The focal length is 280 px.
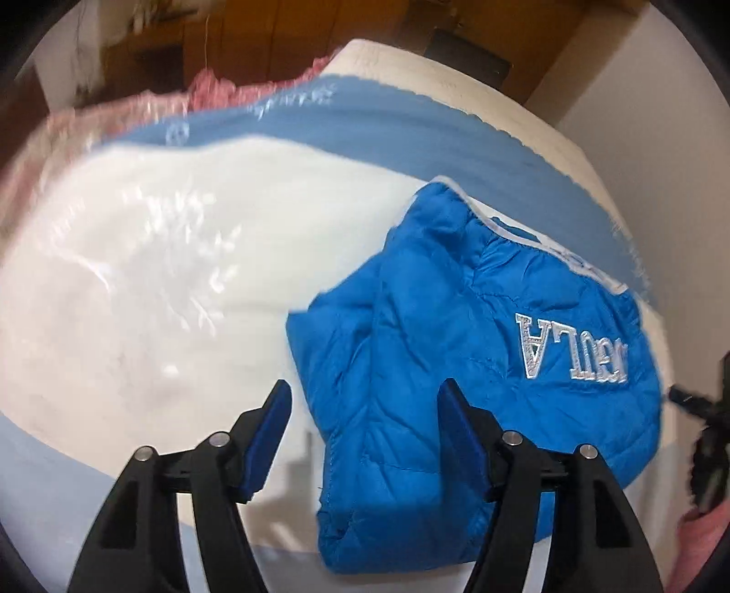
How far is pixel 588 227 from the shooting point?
0.416 meters

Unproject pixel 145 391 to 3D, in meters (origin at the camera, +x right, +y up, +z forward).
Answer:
(-0.145, -0.054, 0.135)

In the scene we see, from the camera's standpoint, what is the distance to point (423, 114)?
36.4cm

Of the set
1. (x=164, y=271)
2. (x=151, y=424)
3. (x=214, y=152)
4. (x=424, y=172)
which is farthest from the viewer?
(x=424, y=172)

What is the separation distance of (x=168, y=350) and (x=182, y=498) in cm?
10.0

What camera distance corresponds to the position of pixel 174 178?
0.656 ft

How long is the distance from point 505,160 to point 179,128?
491 millimetres

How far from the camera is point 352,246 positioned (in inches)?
8.63

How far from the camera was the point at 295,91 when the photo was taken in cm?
30.4

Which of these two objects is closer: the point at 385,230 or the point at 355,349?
the point at 355,349

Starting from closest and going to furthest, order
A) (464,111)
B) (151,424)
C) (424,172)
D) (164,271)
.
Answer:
(151,424) → (164,271) → (424,172) → (464,111)

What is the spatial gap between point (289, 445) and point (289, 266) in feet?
0.406

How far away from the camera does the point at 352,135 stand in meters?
0.282

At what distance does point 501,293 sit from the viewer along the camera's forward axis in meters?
0.204

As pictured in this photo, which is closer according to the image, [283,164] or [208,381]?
[208,381]

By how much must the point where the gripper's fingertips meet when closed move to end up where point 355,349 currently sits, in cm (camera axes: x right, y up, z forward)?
(-0.6, 1.2, 2.8)

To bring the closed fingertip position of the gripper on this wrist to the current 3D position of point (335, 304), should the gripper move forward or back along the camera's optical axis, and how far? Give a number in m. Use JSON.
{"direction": "forward", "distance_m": 0.039}

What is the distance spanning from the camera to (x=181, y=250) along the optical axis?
178mm

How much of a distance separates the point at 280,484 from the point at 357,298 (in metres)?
0.127

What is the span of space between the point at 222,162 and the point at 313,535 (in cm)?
31.7

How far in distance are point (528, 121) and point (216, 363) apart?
0.968 meters

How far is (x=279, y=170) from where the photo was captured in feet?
0.756

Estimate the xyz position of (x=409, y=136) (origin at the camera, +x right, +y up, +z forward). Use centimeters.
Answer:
(5.7, 22.8, 31.6)

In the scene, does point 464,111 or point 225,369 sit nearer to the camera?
point 225,369

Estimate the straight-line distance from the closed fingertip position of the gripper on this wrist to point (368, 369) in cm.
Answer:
2.2

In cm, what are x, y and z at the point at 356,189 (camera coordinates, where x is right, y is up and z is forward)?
(-0.9, 11.3, 24.6)

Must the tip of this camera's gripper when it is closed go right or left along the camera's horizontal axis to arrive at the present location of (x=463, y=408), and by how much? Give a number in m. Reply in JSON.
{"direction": "right", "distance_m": 0.036}
